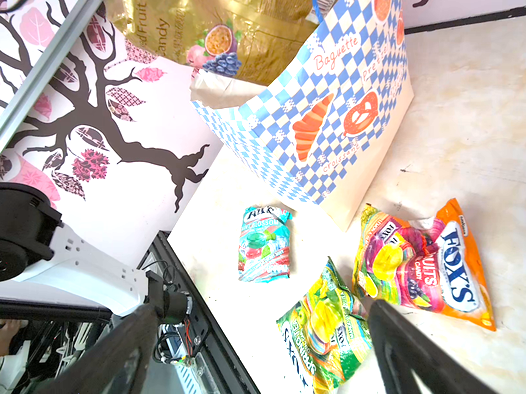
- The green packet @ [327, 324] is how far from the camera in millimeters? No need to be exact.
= 307
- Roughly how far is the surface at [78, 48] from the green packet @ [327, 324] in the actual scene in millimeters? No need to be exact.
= 738
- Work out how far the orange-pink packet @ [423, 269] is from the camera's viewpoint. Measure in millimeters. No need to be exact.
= 262
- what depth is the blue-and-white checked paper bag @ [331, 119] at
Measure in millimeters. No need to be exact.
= 245
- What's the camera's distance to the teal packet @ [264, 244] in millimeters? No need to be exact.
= 431
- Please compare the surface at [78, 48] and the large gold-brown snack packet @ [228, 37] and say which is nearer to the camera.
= large gold-brown snack packet @ [228, 37]
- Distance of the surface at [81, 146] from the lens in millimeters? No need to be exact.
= 568
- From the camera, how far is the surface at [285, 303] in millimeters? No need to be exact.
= 403
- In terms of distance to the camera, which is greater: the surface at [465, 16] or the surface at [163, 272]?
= surface at [163, 272]
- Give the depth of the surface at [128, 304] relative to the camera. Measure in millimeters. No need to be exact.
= 376
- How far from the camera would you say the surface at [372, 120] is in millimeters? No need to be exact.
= 284
